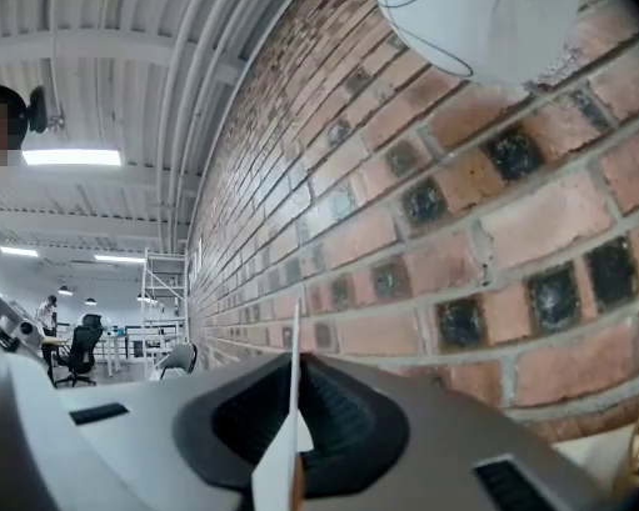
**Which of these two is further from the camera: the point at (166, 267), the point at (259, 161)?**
point at (166, 267)

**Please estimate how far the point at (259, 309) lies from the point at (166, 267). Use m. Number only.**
3.05

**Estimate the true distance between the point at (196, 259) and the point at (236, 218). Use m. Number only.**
1.23

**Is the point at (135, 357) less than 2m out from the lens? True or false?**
false

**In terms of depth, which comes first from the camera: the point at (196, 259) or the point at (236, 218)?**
point at (236, 218)

